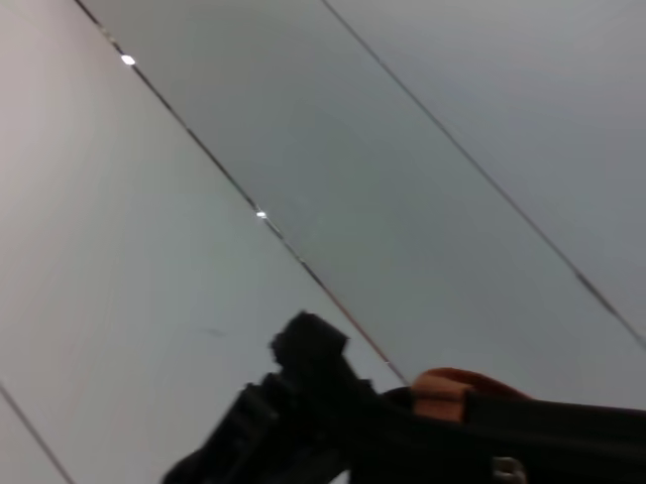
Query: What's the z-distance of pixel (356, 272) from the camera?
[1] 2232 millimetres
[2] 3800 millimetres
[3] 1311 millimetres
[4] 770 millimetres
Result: [4]
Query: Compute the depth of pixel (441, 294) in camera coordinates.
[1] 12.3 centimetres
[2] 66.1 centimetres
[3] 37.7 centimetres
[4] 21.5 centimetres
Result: [2]
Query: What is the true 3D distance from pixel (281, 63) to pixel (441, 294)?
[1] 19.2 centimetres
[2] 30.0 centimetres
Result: [2]
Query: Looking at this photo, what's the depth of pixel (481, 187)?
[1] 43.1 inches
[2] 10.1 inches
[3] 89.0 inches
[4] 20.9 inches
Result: [4]
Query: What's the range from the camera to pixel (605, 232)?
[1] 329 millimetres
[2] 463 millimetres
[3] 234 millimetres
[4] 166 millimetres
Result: [2]
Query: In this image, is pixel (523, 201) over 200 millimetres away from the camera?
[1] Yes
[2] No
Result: [1]
